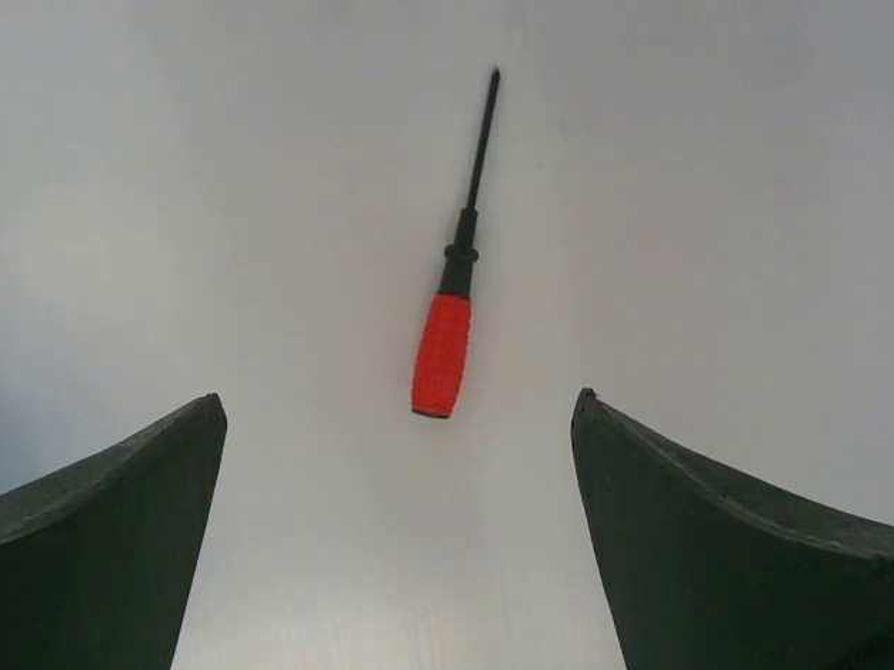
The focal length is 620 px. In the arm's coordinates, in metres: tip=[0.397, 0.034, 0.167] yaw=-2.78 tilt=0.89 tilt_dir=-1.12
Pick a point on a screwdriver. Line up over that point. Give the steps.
Screwdriver: pixel (442, 356)
Spot straight below the gripper: (435, 373)
Error right in the picture ≈ 0.003 m
Error up in the picture ≈ 0.008 m
Picture right, in the arm's axes = (cos(yaw), sin(yaw)) = (cos(-2.78), sin(-2.78)) = (-0.935, -0.354)
Picture up, in the arm's axes = (-sin(yaw), cos(yaw)) = (0.354, -0.935)
Move = error right · picture right + error up · picture up = 0.003 · (-0.935, -0.354) + 0.008 · (0.354, -0.935) = (0.000, -0.009) m
New position = tip + move = (0.397, 0.034) + (0.000, -0.009) = (0.397, 0.025) m
Length of the move = √(0.000² + (-0.009)²) = 0.009 m
Lined up to begin with (within 0.02 m)? 0.009 < 0.02, so yes
